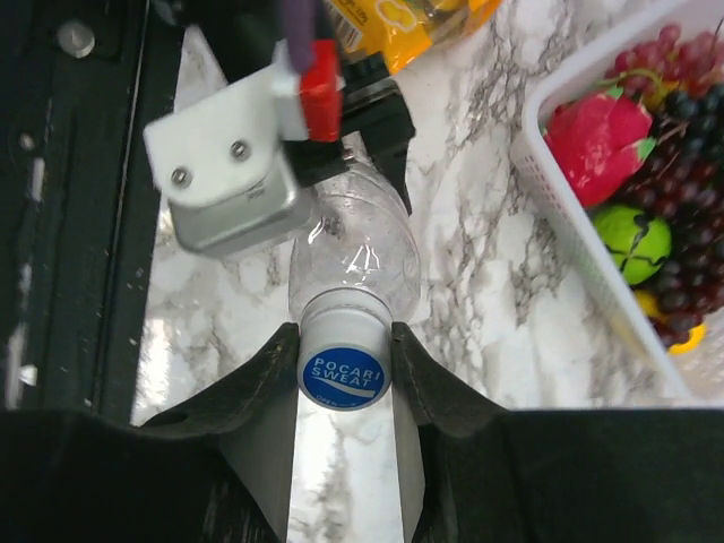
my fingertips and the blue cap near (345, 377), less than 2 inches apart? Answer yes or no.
Yes.
